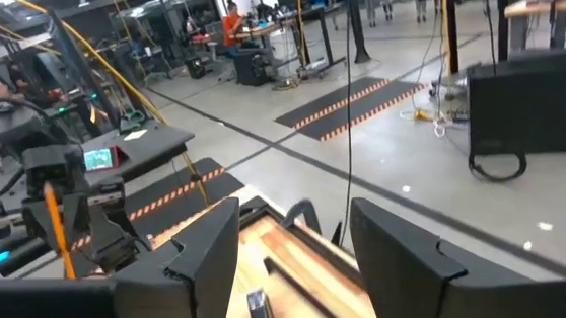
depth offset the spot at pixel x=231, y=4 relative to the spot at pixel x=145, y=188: 2.4 meters
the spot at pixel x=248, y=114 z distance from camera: 4.5 meters
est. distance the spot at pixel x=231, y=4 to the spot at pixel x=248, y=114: 2.4 meters
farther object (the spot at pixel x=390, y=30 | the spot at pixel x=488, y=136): The spot at pixel x=390, y=30
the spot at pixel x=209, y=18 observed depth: 6.0 meters
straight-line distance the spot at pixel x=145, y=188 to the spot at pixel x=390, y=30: 5.5 meters
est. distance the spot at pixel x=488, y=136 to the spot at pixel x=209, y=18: 5.3 meters
